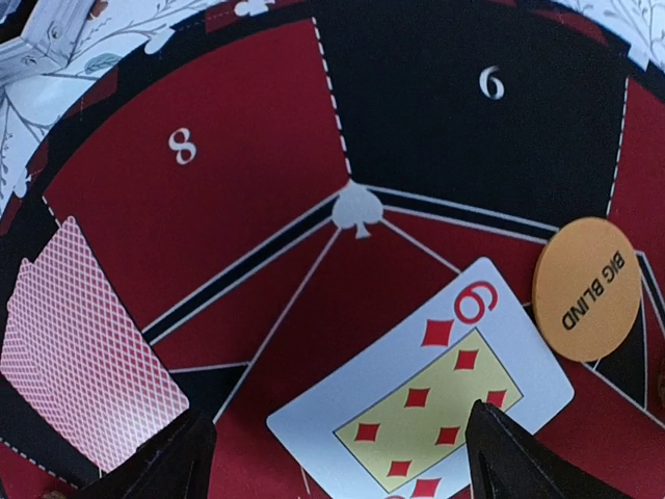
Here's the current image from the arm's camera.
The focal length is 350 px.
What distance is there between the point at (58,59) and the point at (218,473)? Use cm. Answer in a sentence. The actual distance between the point at (58,59) and the point at (218,473) is close to 19.4 centimetres.
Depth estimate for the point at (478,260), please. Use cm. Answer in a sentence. The range from the camera to the point at (478,260) is 10.3 centimetres.
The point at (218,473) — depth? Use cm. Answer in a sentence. The distance from the camera to the point at (218,473) comes out to 10.3 centimetres.
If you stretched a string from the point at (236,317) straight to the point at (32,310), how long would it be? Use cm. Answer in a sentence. The vector from the point at (236,317) to the point at (32,310) has a length of 9.9 centimetres.
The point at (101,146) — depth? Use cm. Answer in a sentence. The point at (101,146) is at a depth of 11.5 centimetres.
